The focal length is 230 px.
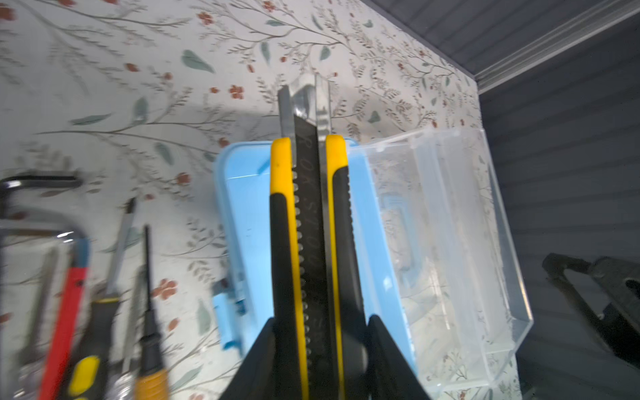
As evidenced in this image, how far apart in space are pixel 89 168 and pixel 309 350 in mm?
226

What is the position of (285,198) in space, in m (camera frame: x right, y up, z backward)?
(-0.012, 0.000, -0.080)

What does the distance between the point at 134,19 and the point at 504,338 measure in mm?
492

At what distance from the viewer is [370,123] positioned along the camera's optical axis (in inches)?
14.48

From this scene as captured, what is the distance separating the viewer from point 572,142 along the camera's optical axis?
0.49 metres

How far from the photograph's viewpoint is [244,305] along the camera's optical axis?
170 millimetres

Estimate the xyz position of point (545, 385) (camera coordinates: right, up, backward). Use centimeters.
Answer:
(49.9, -38.4, -49.7)

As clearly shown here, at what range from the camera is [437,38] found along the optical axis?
536 millimetres

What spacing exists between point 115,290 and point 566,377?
2.594ft

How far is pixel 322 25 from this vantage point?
345mm

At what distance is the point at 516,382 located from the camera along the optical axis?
474mm

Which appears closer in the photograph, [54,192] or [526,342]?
[54,192]

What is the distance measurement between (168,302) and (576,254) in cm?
72.5

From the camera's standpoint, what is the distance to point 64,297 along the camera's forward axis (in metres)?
0.17

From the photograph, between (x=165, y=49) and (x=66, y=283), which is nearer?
(x=66, y=283)

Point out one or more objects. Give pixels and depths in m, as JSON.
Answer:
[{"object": "yellow-black utility knife", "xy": [313, 208], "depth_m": 0.082}]

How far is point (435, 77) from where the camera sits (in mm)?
496

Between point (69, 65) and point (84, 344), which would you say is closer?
point (84, 344)
